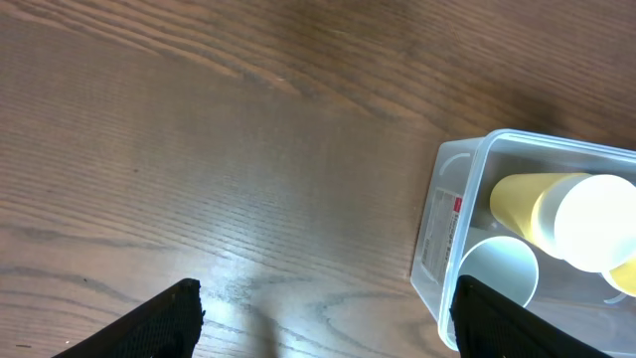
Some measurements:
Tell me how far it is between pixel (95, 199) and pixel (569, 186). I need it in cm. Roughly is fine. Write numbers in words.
Forty-two centimetres.
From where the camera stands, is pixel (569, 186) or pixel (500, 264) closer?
Pixel (569, 186).
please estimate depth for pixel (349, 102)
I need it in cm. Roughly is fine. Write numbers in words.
Thirty-three centimetres.
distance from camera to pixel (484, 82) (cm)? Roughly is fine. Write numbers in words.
Thirty-four centimetres.
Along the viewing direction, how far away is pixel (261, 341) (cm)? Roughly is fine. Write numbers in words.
Thirty-five centimetres.
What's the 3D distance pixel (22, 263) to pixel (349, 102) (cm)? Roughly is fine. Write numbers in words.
Thirty-six centimetres.
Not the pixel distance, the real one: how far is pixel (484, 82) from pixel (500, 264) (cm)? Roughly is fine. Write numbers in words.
Nineteen centimetres.
